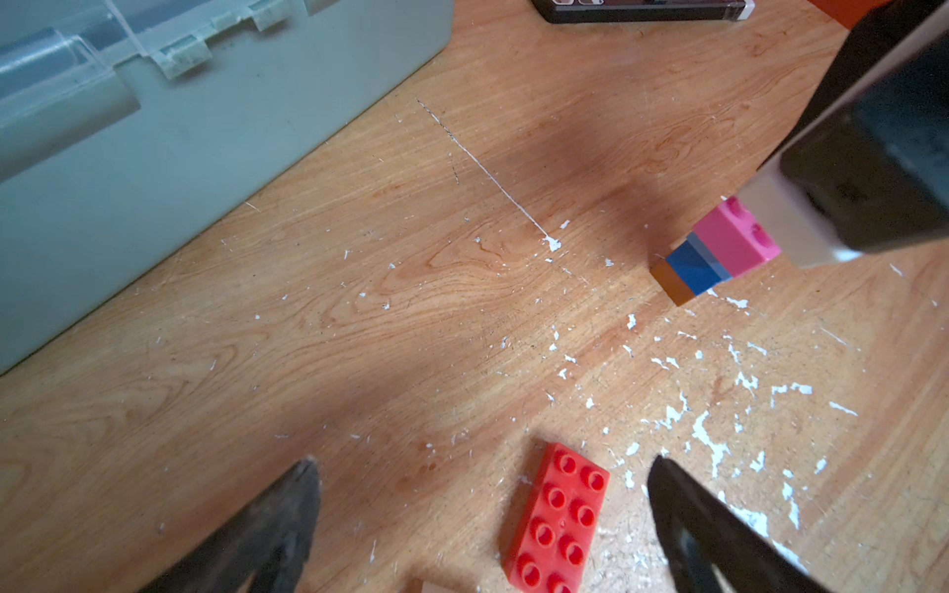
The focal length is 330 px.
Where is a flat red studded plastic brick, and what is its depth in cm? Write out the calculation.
Position in the image: (558, 518)
Endpoints: (525, 511), (593, 538)
Span in pixels = sqrt((593 - 525)^2 + (538 - 511)^2) = 73 px
Physical span ≈ 3.6 cm
Distance = focal length * physical span / span in pixels = 330 * 3.6 / 73 = 16.3 cm
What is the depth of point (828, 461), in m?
0.213
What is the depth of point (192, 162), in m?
0.185
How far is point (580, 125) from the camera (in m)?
0.311
